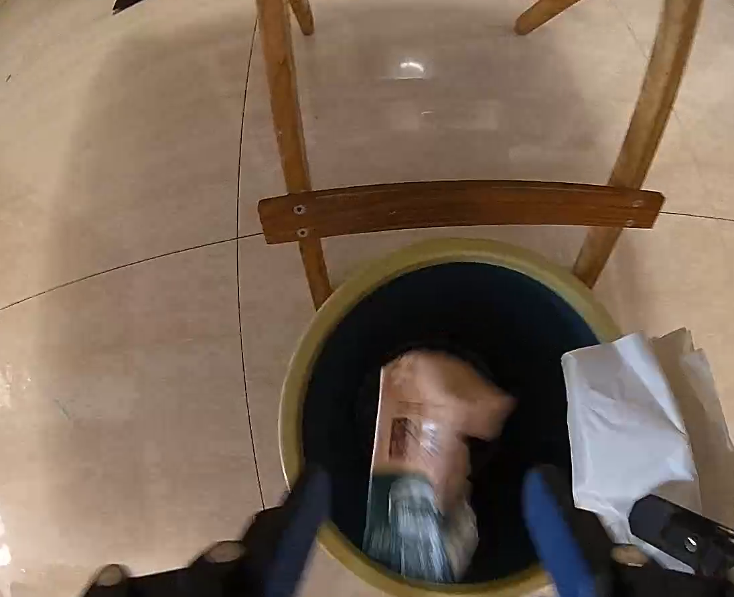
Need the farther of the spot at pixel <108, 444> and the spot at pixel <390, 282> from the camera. The spot at pixel <108, 444>.
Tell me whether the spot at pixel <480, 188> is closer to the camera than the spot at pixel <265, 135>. Yes.
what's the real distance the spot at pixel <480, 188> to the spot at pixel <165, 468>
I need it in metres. 0.497 metres.
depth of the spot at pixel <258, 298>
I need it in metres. 0.512 metres.
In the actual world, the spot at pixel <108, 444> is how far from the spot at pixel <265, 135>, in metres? 0.496 metres.
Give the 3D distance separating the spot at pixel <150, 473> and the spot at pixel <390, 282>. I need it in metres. 0.436 metres.
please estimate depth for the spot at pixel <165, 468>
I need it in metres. 0.464 metres.
